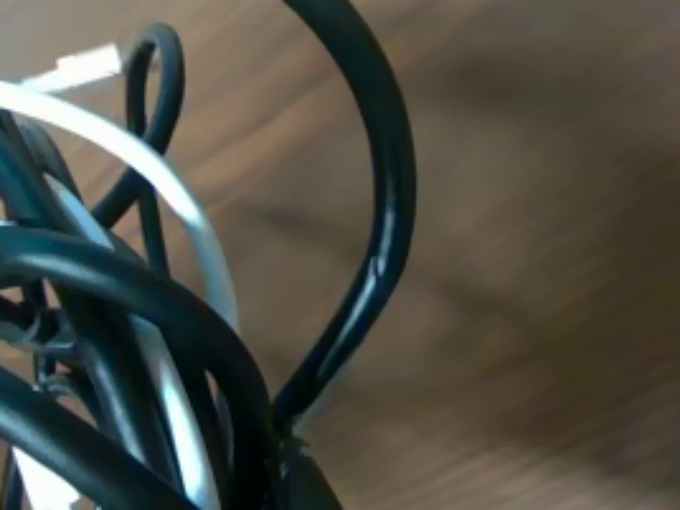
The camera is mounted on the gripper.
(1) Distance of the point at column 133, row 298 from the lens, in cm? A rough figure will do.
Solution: Around 9 centimetres
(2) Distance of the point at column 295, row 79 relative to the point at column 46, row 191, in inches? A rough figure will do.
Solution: Around 8 inches
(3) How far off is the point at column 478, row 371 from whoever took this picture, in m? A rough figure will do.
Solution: Around 0.24 metres
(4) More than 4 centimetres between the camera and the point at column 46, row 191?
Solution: Yes
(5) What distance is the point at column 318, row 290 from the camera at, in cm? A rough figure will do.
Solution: Around 27 centimetres
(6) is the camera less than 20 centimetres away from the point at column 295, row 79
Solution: No
